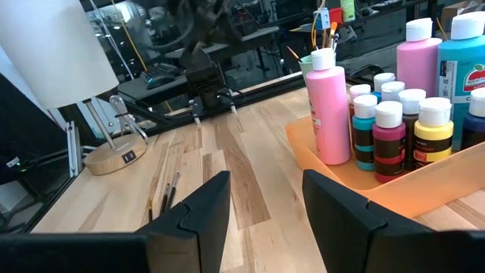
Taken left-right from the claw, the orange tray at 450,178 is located 0.188 metres right.
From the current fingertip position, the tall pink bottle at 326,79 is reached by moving 0.087 metres right, 0.016 metres up and 0.215 metres forward.
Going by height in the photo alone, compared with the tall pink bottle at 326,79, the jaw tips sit lower.
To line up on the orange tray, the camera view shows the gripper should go down.
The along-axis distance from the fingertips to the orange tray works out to 0.113 metres.
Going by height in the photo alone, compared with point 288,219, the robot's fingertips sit higher.
